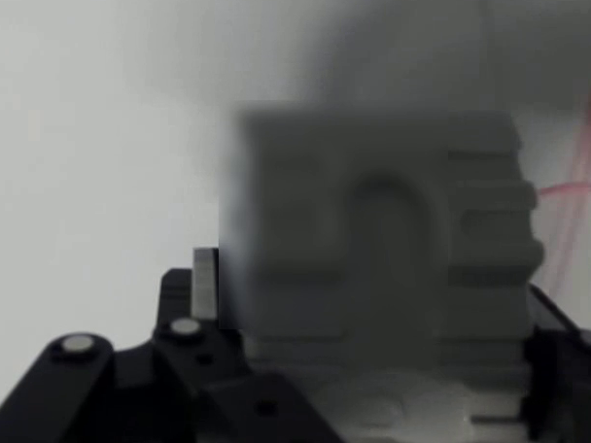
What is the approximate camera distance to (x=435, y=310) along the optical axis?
5.42 inches

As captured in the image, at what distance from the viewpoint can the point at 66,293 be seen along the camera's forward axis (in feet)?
0.694

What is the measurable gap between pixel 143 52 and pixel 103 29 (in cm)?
1.3

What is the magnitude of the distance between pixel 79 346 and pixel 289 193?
0.048 m

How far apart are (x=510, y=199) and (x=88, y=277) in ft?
0.414

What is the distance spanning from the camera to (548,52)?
0.695 ft

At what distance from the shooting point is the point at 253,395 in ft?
0.329

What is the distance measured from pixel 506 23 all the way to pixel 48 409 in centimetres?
16.5

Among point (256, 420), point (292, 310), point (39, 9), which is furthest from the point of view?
point (39, 9)

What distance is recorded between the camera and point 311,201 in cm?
13.6

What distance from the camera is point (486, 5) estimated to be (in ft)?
0.684

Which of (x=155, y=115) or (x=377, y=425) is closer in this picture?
(x=377, y=425)

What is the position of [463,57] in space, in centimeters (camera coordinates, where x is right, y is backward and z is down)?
(4.6, -21.1, -4.5)

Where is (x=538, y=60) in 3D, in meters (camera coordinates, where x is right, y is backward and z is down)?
(0.066, -0.212, -0.044)

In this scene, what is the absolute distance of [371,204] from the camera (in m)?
0.140

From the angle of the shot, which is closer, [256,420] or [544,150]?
[256,420]

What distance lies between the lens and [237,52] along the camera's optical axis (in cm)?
20.7

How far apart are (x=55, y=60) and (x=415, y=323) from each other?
132 millimetres

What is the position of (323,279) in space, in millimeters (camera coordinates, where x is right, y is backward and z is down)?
(5, -134, 11)

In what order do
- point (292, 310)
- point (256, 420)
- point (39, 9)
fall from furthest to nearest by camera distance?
point (39, 9) → point (292, 310) → point (256, 420)

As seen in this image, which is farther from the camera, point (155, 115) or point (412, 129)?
point (155, 115)

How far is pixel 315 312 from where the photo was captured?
0.133m
